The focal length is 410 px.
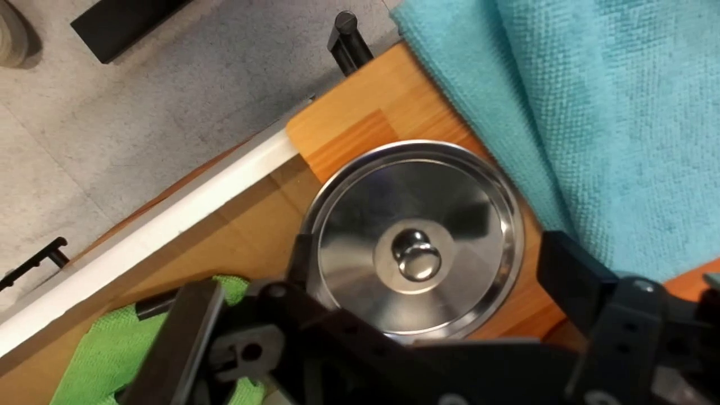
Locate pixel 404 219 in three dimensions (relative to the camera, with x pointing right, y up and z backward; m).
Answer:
(0.018, -0.007, -0.175)

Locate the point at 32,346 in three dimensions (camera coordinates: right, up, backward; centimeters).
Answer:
(-21.1, -9.2, -26.6)

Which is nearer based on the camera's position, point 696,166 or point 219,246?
point 696,166

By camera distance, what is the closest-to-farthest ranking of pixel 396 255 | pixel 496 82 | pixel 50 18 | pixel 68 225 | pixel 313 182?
pixel 496 82 < pixel 396 255 < pixel 313 182 < pixel 50 18 < pixel 68 225

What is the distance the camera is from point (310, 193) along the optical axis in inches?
10.29

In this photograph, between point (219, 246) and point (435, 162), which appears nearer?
point (435, 162)

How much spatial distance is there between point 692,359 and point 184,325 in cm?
12.0

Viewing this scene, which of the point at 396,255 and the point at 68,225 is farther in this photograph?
the point at 68,225

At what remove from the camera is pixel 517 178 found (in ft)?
0.545

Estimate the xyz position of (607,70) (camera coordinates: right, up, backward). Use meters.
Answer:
(0.089, 0.048, -0.149)

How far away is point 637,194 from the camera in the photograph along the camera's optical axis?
167 millimetres

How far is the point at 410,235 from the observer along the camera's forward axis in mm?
175

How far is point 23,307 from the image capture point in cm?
19.5

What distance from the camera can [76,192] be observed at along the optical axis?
2.396ft

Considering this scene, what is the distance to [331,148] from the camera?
167mm

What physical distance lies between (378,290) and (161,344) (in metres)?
0.108

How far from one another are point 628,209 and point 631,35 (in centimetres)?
6.7

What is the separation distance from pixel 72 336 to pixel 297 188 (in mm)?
177

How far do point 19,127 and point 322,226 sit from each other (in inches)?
30.42

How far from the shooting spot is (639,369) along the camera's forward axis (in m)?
0.073

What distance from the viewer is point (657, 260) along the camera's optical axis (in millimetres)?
173

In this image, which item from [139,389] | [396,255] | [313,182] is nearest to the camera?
[139,389]
